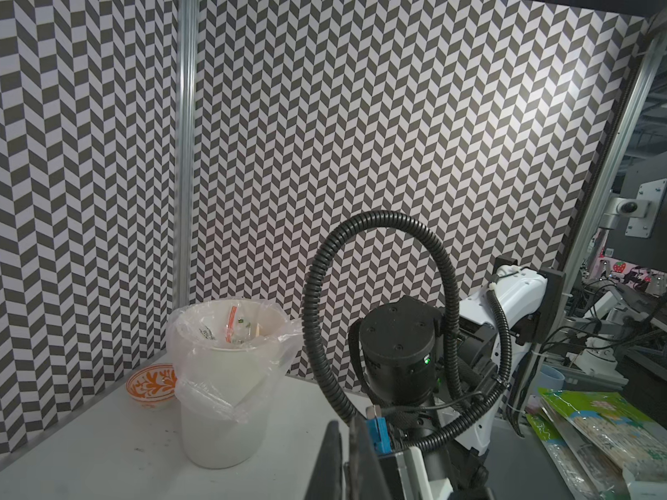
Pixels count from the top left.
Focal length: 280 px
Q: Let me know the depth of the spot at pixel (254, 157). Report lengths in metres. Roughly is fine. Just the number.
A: 0.72
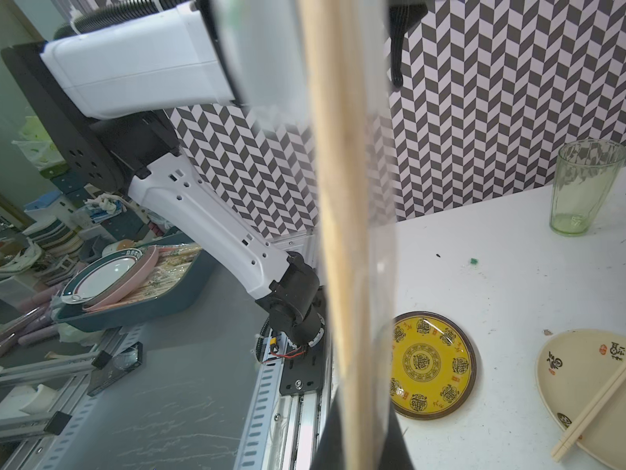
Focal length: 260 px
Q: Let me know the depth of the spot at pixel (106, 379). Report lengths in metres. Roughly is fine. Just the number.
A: 0.56
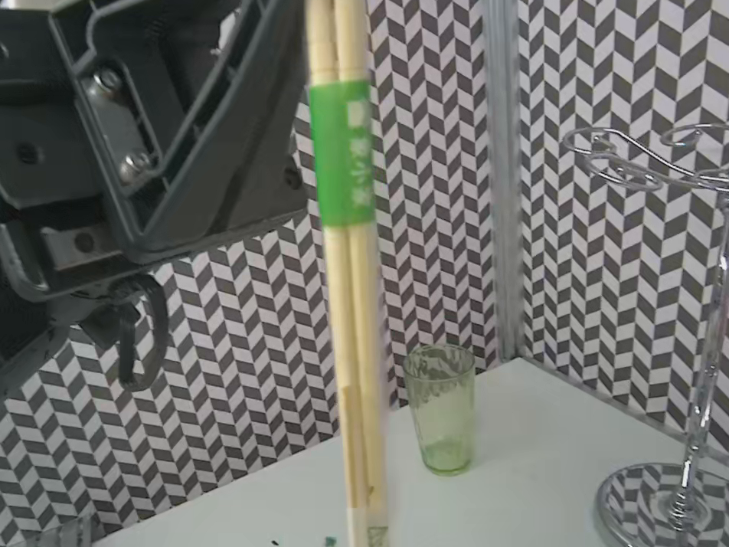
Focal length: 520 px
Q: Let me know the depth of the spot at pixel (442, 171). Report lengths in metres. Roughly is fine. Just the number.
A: 0.80
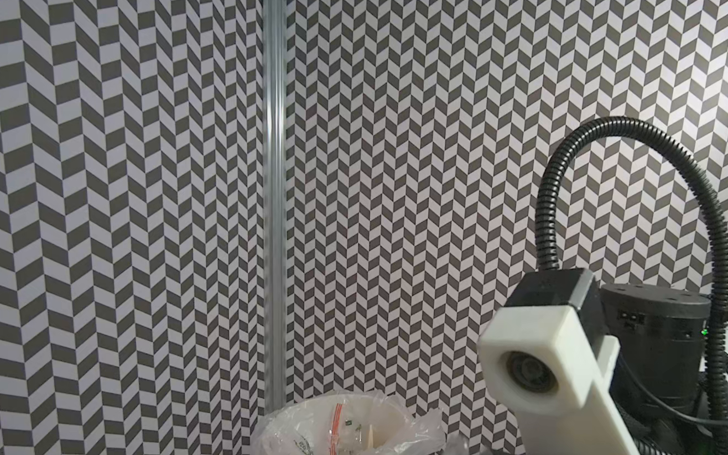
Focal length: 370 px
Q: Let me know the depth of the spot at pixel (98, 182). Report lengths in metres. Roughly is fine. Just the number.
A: 0.56
